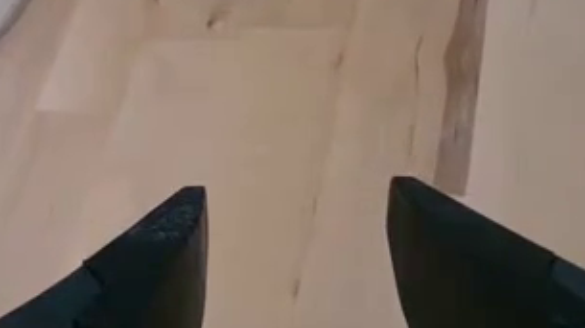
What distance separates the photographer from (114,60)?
250mm

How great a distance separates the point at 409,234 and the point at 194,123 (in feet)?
0.460

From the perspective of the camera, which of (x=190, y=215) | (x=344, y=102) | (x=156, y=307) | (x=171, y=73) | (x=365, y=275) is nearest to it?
(x=156, y=307)

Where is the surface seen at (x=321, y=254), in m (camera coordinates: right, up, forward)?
(0.008, -0.027, 0.191)

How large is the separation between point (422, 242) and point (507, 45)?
0.127 meters

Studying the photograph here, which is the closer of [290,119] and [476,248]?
[476,248]

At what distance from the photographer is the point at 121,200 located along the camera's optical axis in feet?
0.727

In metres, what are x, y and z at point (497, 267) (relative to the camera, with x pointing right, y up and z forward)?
(0.024, -0.012, 0.077)

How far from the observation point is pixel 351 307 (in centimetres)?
18.3

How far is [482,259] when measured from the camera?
0.079m

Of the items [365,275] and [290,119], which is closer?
[365,275]

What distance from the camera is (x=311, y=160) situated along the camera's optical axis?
0.205 meters

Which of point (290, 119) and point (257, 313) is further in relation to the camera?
point (290, 119)

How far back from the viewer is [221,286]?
0.197m

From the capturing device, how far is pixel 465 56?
202mm

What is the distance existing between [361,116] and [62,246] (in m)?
0.116

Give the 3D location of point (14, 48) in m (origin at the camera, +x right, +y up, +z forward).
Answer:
(-0.128, 0.053, 0.274)

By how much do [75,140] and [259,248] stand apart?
9.3cm

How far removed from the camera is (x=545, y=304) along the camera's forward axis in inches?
2.69

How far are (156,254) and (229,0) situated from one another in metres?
0.183

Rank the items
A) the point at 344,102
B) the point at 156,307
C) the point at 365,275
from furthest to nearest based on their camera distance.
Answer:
1. the point at 344,102
2. the point at 365,275
3. the point at 156,307

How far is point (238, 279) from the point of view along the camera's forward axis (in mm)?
197
